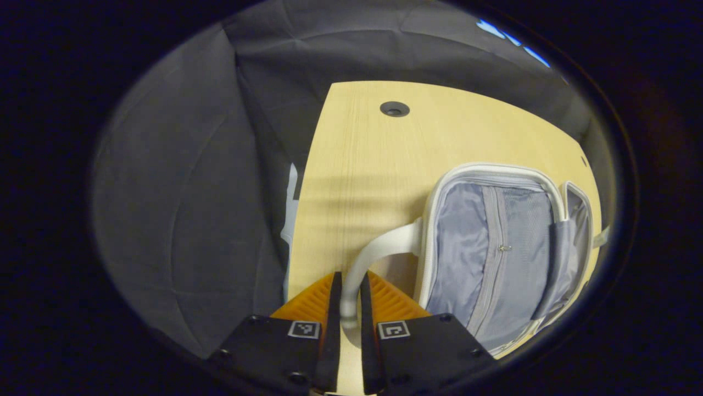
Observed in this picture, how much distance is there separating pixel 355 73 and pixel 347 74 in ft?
0.10

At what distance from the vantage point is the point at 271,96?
59.2 cm

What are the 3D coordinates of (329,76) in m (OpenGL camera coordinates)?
(-0.083, 0.560, -0.517)

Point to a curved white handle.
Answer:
(385, 245)

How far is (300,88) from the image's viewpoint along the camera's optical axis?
1.861ft

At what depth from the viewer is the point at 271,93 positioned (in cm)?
57.7

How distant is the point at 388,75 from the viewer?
1.610 feet

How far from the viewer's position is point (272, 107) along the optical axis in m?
0.65

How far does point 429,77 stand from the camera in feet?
1.51

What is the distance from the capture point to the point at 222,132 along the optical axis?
0.42 meters

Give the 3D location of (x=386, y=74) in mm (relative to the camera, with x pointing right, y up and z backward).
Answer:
(136, 551, -487)

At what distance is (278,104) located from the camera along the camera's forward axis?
64.2 centimetres

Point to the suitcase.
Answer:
(494, 248)

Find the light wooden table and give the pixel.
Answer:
(357, 154)
